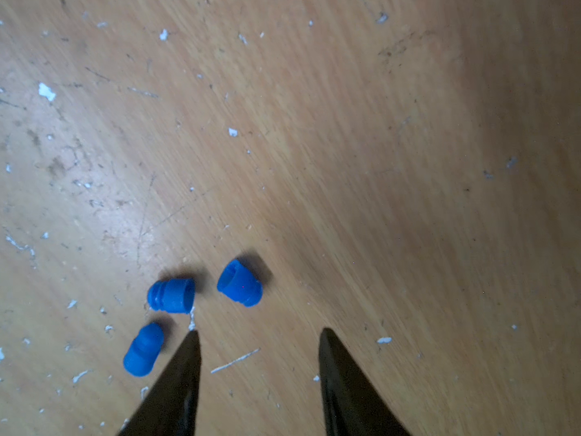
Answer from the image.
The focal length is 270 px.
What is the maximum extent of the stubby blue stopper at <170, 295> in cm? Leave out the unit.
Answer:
2.2
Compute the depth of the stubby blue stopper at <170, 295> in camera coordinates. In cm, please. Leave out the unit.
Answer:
13.1
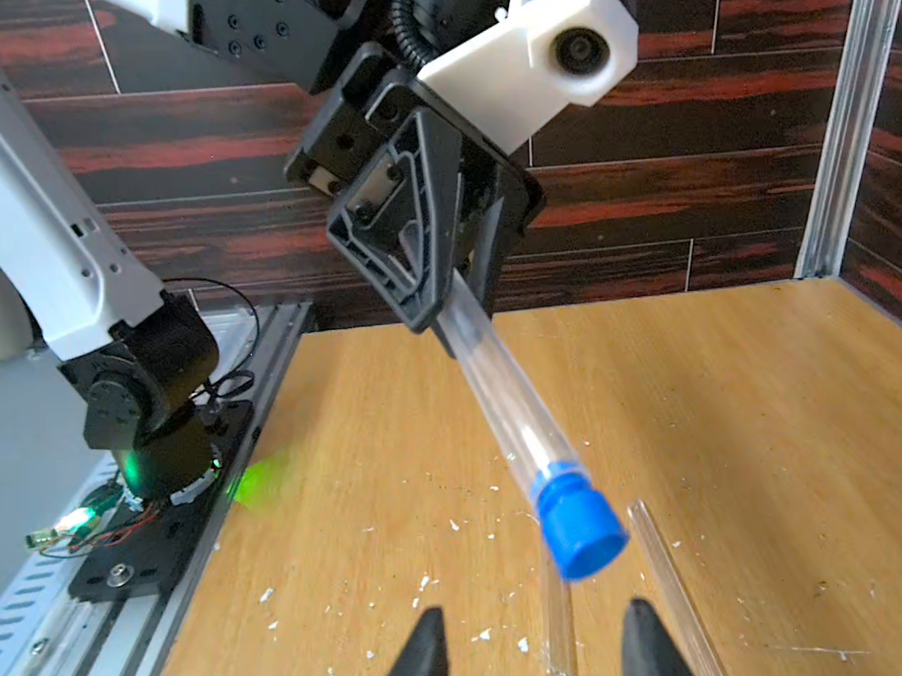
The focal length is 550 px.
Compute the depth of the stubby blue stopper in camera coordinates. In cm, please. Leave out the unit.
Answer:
11.6
